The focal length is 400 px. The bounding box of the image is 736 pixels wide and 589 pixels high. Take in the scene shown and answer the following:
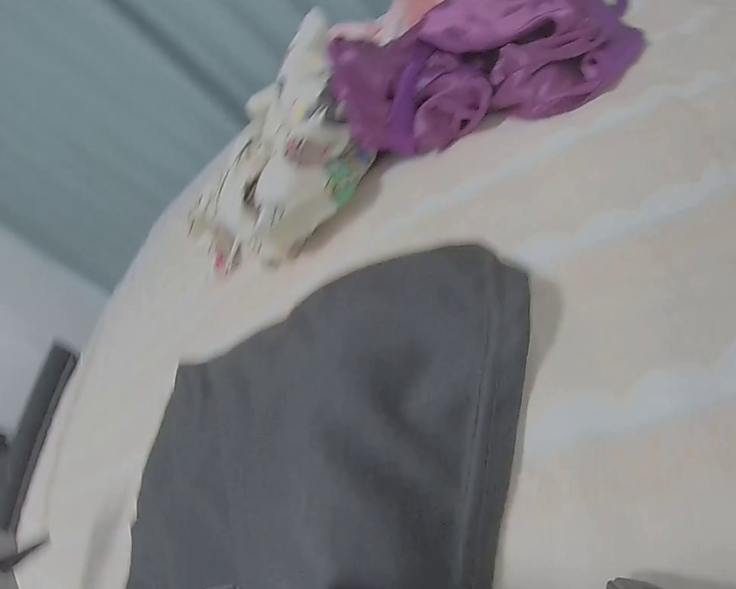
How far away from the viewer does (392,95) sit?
27.3cm

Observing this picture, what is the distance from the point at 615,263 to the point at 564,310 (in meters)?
0.03

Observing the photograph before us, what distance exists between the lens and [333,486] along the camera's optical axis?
0.431 ft

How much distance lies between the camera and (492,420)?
11.5 cm

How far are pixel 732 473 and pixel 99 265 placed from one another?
9.920 ft

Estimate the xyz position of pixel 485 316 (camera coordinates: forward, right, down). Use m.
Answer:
(0.133, 0.040, 0.007)

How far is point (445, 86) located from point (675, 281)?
0.20 meters

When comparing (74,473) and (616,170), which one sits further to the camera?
(74,473)

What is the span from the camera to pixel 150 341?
55.5 centimetres

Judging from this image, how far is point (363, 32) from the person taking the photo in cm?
37.5

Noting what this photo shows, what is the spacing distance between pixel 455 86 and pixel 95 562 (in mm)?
539

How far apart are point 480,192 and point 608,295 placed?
108 mm

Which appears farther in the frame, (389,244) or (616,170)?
(389,244)

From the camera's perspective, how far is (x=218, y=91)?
158.1 centimetres

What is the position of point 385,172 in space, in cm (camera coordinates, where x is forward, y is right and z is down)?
(31.6, 1.3, -9.6)

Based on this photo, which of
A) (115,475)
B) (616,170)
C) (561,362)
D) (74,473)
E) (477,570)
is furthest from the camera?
(74,473)

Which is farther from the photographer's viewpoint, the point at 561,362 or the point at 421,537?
the point at 561,362

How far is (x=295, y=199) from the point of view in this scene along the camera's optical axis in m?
0.28

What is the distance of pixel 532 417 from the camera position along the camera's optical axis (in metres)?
0.12

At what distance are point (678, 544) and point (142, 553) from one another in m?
0.32

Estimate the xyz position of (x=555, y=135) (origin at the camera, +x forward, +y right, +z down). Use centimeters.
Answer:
(20.7, 10.1, -9.3)

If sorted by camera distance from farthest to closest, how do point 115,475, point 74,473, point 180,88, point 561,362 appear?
point 180,88
point 74,473
point 115,475
point 561,362

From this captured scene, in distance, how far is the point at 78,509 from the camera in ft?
1.48
